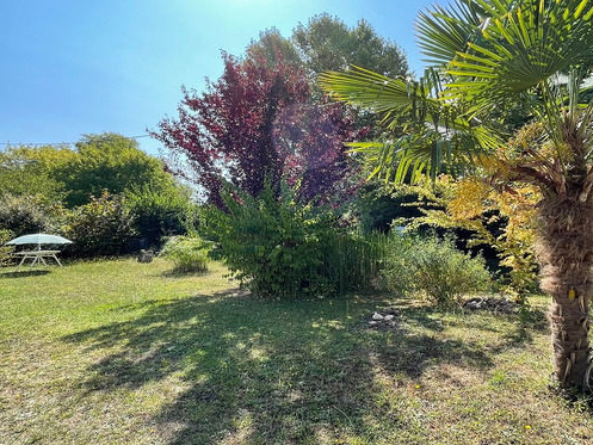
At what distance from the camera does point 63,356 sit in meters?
3.62

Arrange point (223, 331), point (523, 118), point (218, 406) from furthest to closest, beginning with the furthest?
point (523, 118) → point (223, 331) → point (218, 406)

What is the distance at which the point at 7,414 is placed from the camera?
2528mm

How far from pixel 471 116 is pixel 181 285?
669 cm

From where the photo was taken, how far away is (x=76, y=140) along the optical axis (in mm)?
26198

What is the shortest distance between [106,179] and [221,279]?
50.0 ft

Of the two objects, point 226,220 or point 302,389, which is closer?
point 302,389

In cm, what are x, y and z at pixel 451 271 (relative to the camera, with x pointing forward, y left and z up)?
(493, -221, -69)

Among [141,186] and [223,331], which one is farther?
[141,186]

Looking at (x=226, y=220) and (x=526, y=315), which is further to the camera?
(x=226, y=220)

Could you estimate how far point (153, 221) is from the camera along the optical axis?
15.6 metres

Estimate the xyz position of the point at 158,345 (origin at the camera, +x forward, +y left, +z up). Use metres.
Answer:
(3.85, 1.39, -1.25)

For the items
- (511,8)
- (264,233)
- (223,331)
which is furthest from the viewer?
(264,233)

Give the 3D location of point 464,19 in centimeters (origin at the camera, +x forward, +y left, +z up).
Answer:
(262, -128, 154)

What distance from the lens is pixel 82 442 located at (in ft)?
7.06

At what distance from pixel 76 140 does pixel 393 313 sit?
27675 millimetres

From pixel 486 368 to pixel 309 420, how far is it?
1609 millimetres

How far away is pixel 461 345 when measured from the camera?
11.3 ft

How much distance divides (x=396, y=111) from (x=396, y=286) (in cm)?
372

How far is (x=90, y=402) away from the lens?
2632 millimetres

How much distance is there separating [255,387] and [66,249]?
12536 millimetres

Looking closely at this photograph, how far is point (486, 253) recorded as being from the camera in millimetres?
9951

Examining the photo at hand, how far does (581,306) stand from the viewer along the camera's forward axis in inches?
85.1
